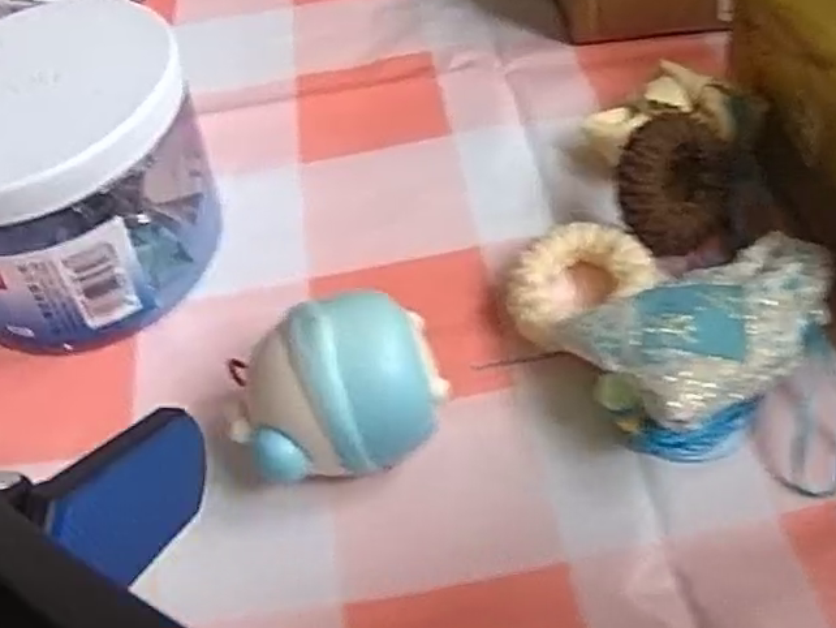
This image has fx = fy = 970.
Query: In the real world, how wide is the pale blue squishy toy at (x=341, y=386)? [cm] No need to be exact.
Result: My estimate is 5 cm.
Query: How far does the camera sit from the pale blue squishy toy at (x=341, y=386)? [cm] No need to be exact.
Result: About 22 cm from the camera.
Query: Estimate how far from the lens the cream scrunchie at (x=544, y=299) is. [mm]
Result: The depth is 273 mm.
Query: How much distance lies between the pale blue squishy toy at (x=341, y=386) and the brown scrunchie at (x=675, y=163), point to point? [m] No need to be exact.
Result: I get 0.13 m.
